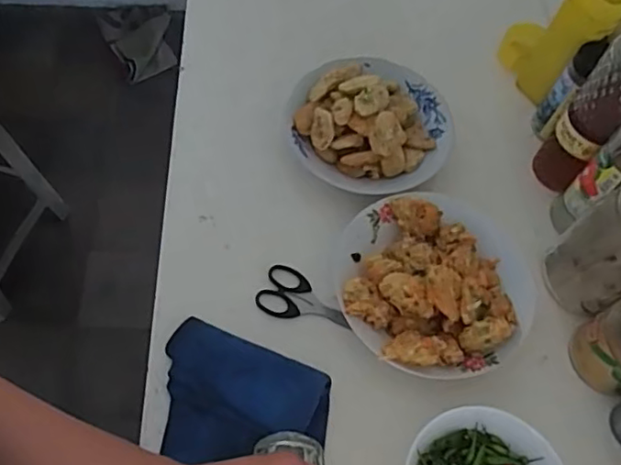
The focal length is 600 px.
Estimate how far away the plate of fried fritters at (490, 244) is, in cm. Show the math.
Opposite edges: (333, 285), (535, 285)
True span ≈ 20.8 cm
Span in pixels = 535 - 333 = 202 px
Depth = focal length * true span / span in pixels = 600 * 20.8 / 202 = 61.8 cm
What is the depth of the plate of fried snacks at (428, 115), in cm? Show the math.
Opposite edges: (287, 123), (452, 123)
True span ≈ 19.6 cm
Span in pixels = 452 - 287 = 165 px
Depth = focal length * true span / span in pixels = 600 * 19.6 / 165 = 71.3 cm
